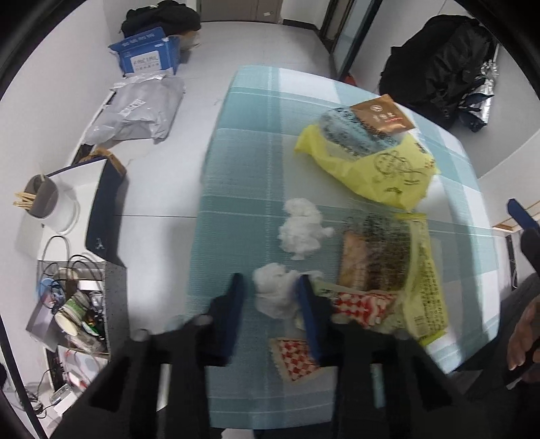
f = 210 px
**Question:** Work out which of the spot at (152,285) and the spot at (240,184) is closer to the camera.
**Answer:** spot at (240,184)

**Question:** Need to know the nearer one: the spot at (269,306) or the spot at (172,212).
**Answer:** spot at (269,306)

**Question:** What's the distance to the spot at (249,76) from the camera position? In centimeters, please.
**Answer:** 20.3

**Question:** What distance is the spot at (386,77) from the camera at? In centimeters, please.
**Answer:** 44.9

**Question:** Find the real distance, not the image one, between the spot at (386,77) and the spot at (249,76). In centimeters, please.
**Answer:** 55.8

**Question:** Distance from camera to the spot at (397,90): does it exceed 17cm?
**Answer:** Yes

